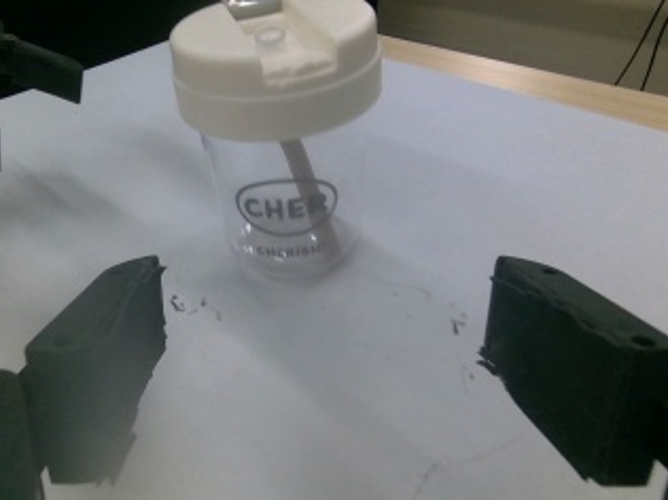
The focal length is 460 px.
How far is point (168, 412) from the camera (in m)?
0.185
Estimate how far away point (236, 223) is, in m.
0.209
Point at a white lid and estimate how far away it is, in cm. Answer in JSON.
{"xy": [278, 68], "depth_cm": 15.2}
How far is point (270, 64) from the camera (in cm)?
15.1
